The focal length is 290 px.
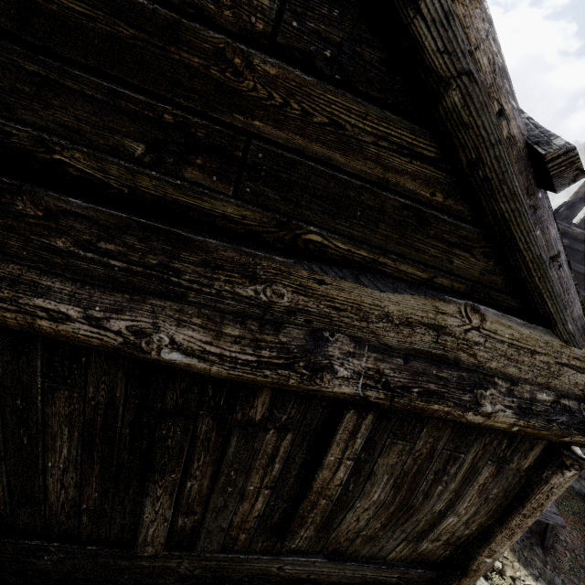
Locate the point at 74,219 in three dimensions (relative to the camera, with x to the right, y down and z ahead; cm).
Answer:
(-106, -35, 142)

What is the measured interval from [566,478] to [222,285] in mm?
3213

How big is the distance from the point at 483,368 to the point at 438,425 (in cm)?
59

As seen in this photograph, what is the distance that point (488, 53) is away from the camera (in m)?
1.10

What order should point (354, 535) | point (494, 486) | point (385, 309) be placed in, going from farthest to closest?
point (354, 535)
point (494, 486)
point (385, 309)

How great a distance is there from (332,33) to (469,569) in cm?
467

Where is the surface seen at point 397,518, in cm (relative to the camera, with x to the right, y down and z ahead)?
(94, 203, 262)

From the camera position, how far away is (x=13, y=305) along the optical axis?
58.2 inches

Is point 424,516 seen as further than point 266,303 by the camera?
Yes

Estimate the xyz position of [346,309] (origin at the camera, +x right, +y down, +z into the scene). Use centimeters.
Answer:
(31, 10, 168)

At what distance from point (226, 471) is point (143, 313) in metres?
1.37

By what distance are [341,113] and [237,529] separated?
323cm

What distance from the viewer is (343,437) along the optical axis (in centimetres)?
204

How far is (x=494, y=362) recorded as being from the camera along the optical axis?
6.41ft

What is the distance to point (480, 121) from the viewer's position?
47.2 inches

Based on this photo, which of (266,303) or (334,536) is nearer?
(266,303)

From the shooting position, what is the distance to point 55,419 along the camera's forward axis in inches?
76.1

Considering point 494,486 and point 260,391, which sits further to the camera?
point 494,486

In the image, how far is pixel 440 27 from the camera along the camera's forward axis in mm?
1029

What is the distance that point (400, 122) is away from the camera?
128 centimetres

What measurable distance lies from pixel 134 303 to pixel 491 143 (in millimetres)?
1862

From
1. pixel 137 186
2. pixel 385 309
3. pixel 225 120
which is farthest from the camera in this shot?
pixel 385 309

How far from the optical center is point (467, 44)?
1.06 metres
